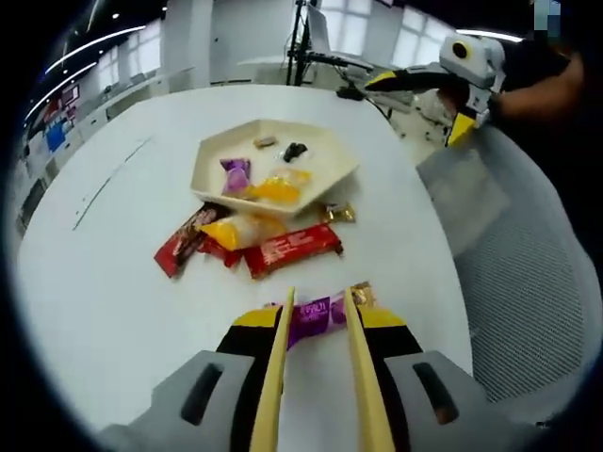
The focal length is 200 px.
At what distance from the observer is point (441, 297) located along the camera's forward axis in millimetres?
169

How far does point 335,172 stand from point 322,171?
0.018 metres

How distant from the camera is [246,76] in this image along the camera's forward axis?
3.469 m

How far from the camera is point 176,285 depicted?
0.143 metres

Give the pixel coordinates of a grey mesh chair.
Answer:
(528, 273)

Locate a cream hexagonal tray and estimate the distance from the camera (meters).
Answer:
(208,160), 0.243 meters

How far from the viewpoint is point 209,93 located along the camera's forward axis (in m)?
0.530

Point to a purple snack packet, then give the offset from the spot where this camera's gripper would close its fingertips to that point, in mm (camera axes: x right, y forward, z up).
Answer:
(325, 308), offset (9, 17, -14)

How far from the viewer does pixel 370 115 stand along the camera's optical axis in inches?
19.15

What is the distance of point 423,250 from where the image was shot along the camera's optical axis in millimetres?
205

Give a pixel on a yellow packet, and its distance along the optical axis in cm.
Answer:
(236, 228), 15.1 cm

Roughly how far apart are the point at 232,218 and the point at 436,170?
330mm

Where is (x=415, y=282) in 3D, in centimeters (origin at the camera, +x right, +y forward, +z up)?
(10.0, 17.8, -6.0)

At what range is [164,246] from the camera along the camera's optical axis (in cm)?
15.4

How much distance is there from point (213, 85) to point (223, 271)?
5268 millimetres

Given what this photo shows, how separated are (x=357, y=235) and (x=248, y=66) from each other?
226.9 cm

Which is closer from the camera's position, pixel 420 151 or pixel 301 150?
pixel 301 150

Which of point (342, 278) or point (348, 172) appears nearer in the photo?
point (342, 278)

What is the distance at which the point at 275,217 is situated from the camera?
0.612ft

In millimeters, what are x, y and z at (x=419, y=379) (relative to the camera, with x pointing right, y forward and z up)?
(34, 44, -52)

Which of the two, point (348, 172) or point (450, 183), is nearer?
point (348, 172)

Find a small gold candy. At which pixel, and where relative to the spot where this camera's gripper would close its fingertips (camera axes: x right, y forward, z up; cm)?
(337, 214), offset (2.5, 8.8, 6.0)
